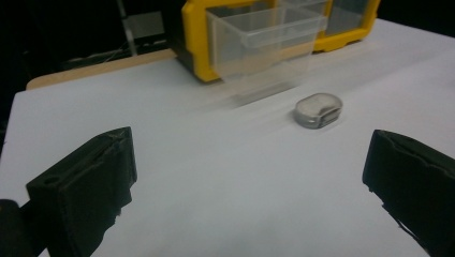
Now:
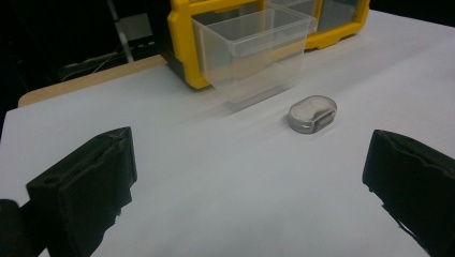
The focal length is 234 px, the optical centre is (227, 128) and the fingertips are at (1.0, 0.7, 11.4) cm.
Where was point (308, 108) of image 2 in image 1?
[314, 104]
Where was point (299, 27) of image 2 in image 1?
[310, 24]
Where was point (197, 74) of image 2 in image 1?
[207, 66]
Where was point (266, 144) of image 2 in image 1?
[272, 136]
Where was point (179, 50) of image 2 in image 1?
[191, 41]
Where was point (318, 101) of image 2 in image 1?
[324, 98]
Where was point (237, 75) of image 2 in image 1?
[247, 71]
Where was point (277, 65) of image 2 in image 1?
[285, 64]
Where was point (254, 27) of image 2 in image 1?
[265, 24]
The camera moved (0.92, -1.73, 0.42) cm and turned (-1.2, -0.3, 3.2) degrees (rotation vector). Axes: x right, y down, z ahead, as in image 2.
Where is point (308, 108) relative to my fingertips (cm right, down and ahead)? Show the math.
Match in image 1: (314, 104)
Lens distortion: small
Without the rotation = (314, 104) rotated by (1.2, 0.3, -3.2) degrees = (314, 94)
Parallax in y = 94 - 108 = -14 px
Pixels from centre = 94 - 128 = -34 px
Depth = (focal length · move down - pixels from centre · move ahead) / parallax = (234 · (-1.73) - (-34) · 0.42) / (-14) = (-404.82 - (-14.28)) / (-14) = -390.54 / (-14) = 27.9 cm
Right of the camera = (x - centre x) · depth / focal length = (308 - 227) · 27.9 / 234 = 9.7 cm
Down from the camera = (y - centre y) · depth / focal length = (108 - 128) · 27.9 / 234 = -2.4 cm
Offset = (right, down, depth) - fingertips = (9.7, -2.4, 27.9) - (1.0, 0.7, 11.4) = (8.7, -3.1, 16.5) cm
If I closed now, would that point be between the fingertips? no
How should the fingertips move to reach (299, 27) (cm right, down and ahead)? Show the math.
Match in image 1: (310, 24)
Lens distortion: small
Without the rotation = (310, 24) rotated by (1.2, 0.3, -3.2) degrees = (306, 13)
Parallax in y = 13 - 27 = -14 px
Pixels from centre = 13 - 128 = -115 px
Depth = (focal length · move down - pixels from centre · move ahead) / parallax = (234 · (-1.73) - (-115) · 0.42) / (-14) = (-404.82 - (-48.3)) / (-14) = -356.52 / (-14) = 25.5 cm
Right of the camera ≈ 7.9 cm
Down from the camera ≈ -11.2 cm
Offset = (right, down, depth) - fingertips = (7.9, -11.2, 25.5) - (1.0, 0.7, 11.4) = (6.9, -11.9, 14.1) cm
If I closed now, would that point be between the fingertips? no
